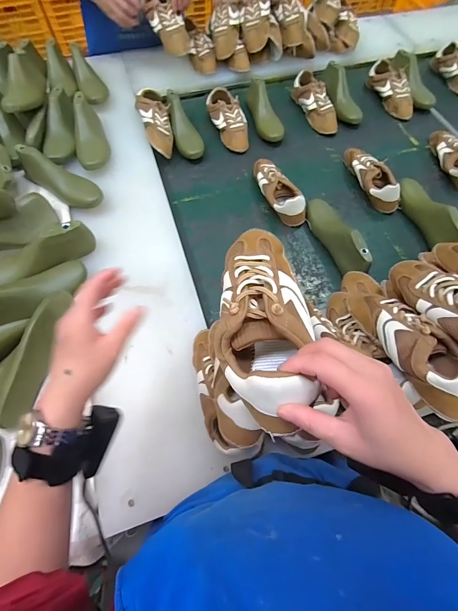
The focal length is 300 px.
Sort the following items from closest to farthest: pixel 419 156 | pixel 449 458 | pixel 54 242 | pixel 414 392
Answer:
pixel 449 458, pixel 414 392, pixel 54 242, pixel 419 156

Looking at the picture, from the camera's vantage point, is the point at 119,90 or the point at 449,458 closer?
the point at 449,458

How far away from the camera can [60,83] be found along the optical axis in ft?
2.834

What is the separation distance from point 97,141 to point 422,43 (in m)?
1.211

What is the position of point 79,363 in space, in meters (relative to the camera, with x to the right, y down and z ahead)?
(-0.137, 0.053, 0.273)

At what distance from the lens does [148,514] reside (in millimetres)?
463

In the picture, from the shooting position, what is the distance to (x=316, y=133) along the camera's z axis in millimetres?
922

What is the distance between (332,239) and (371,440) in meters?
0.544

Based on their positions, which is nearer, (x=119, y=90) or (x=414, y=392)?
(x=414, y=392)

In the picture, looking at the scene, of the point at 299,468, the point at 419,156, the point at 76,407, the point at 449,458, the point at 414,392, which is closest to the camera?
the point at 449,458

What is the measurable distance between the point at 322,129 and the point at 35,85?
79.5cm

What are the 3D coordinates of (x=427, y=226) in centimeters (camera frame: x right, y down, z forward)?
(47.7, -19.0, 72.1)

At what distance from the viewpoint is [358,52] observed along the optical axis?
3.507 ft

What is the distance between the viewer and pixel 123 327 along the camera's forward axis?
1.006 feet

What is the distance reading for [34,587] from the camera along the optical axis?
233 mm

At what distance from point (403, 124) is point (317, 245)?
58.0 cm

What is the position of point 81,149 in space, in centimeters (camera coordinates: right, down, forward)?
(-36.8, -39.0, 74.9)

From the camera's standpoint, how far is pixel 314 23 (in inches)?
38.51

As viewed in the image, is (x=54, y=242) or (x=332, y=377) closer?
(x=332, y=377)

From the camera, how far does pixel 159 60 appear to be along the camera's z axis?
3.270ft

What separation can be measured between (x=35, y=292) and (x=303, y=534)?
57.3 cm

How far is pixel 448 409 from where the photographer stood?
377mm

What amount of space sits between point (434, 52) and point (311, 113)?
0.575 meters
